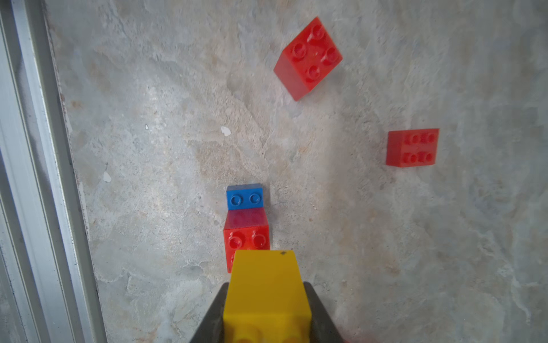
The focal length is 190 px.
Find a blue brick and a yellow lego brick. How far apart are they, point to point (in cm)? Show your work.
Blue brick: at (244, 195), depth ≈ 16.7 cm
Yellow lego brick: at (267, 325), depth ≈ 6.1 cm
Difference in the image plane ≈ 3.6 cm
Depth difference = 16.7 - 6.1 = 10.6 cm
Total distance = √(difference in the image plane² + depth difference²) = √(3.6² + 10.6²) = 11.2 cm
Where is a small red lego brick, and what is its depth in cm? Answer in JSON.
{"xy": [311, 56], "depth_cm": 13.8}
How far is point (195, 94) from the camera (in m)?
0.17
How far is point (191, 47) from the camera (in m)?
0.16
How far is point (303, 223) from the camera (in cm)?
20.1
